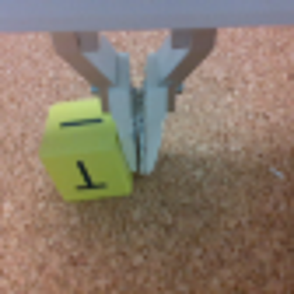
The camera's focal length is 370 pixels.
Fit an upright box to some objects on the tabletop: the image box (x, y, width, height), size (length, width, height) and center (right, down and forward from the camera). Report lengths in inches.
yellow cube: [38, 98, 95, 102]; [1.3, 1.3, 1.4]; [-1.0, 0.1, 6.9] in

